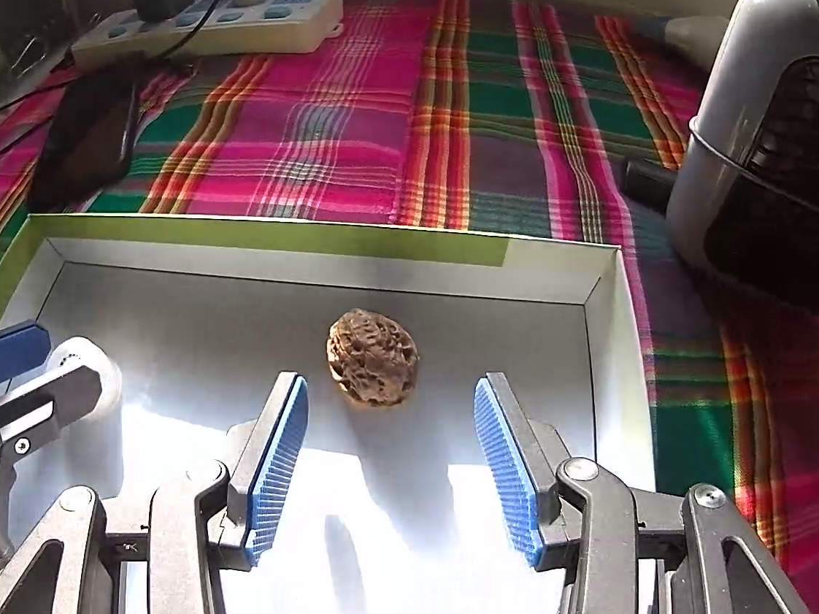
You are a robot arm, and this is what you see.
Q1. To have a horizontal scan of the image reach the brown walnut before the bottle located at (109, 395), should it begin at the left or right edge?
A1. Right

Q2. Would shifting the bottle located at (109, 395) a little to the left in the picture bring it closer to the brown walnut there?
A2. No

